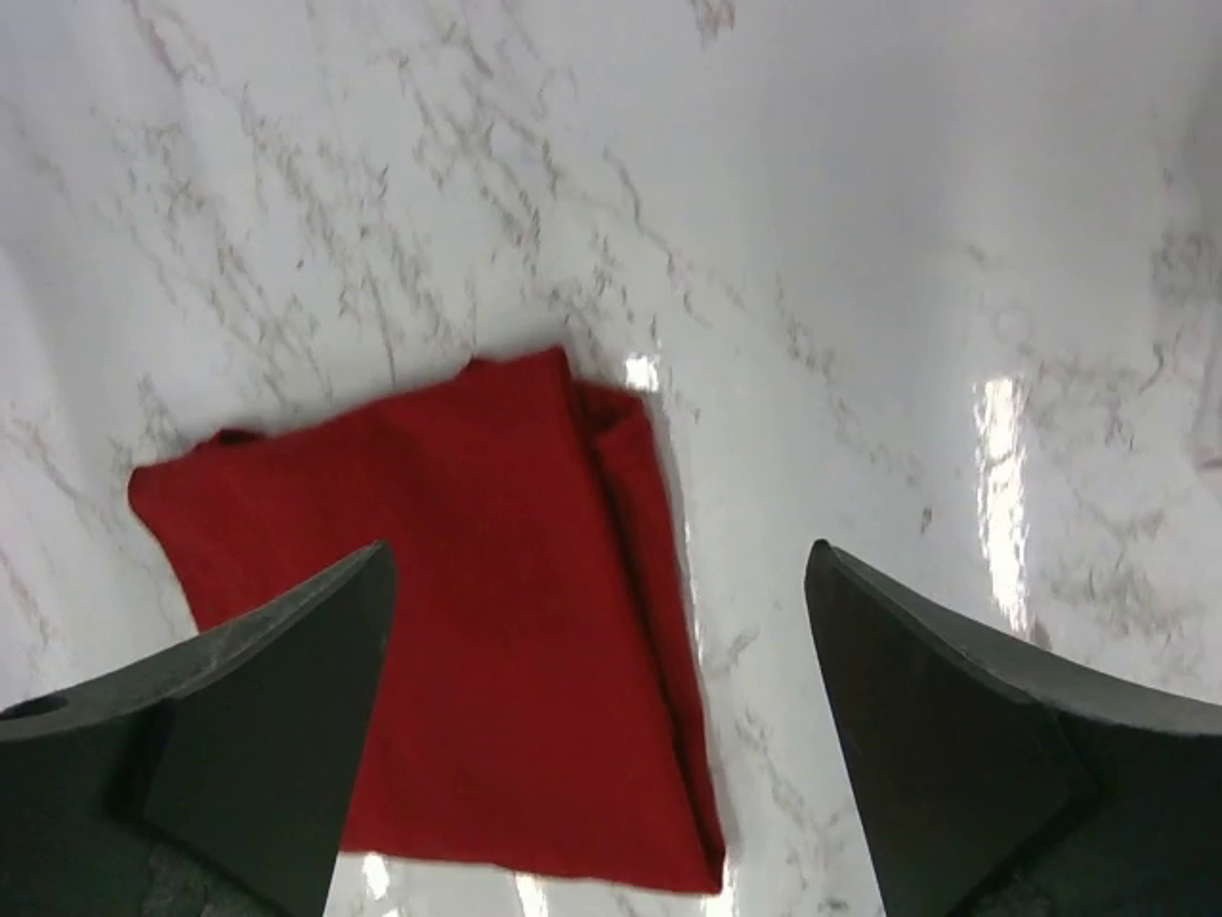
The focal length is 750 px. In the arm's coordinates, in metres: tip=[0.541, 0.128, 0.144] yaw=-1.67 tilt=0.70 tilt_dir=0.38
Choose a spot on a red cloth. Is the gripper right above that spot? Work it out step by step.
Red cloth: at (537, 744)
Going straight down, the gripper lands at: (732, 430)
Error right in the image ~ -0.081 m
Error up in the image ~ -0.147 m
Image right, in the arm's axes = (cos(yaw), sin(yaw)) = (cos(-1.67), sin(-1.67)) = (-0.099, -0.995)
Image up, in the arm's axes = (-sin(yaw), cos(yaw)) = (0.995, -0.099)
Move = error right * image right + error up * image up = -0.081 * (-0.099, -0.995) + (-0.147) * (0.995, -0.099) = (-0.138, 0.095) m
Goal = tip + move = (0.541, 0.128) + (-0.138, 0.095) = (0.403, 0.223) m
Distance to move = sqrt((-0.138)**2 + 0.095**2) = 0.168 m
Lined up (within 0.02 m)? 0.168 >= 0.02, so no
